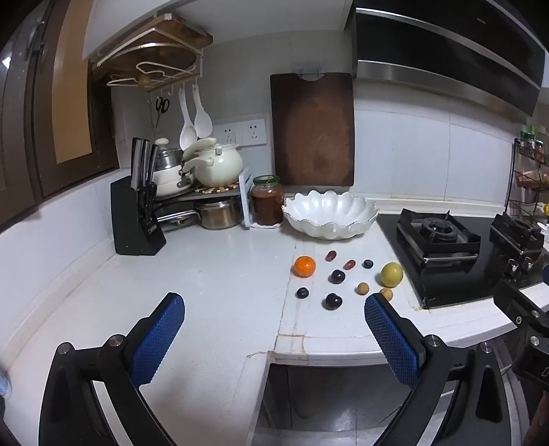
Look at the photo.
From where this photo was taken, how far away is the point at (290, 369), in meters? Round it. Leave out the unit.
0.29
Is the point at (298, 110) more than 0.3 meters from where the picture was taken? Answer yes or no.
Yes.
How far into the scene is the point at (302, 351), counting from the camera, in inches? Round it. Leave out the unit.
11
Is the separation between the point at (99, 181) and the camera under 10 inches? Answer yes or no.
No.
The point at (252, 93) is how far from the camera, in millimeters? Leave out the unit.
659
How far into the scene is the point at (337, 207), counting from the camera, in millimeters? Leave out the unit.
728
